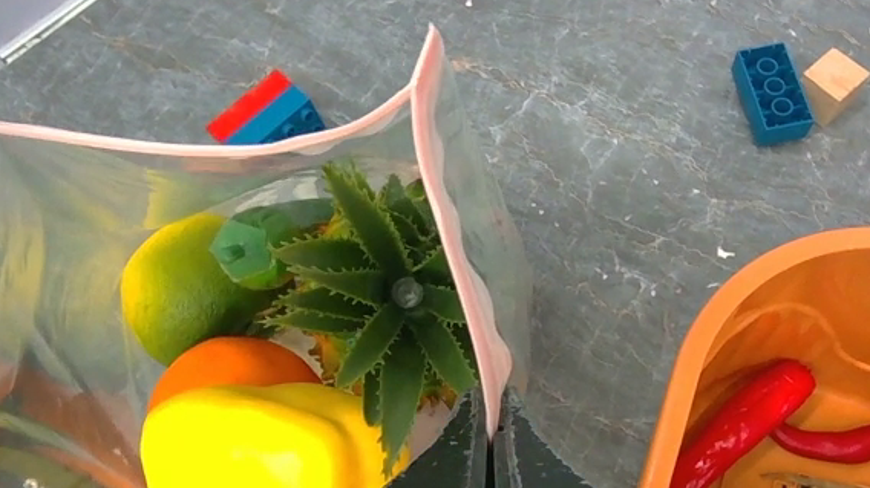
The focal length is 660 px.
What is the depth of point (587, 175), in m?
0.438
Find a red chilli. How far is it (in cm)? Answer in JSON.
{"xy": [771, 398], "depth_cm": 32.6}
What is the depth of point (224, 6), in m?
0.512
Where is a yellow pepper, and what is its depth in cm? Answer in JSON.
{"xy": [256, 452], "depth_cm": 17.7}
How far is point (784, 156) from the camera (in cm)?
43.1
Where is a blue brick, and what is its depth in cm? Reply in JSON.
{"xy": [780, 115], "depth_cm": 41.7}
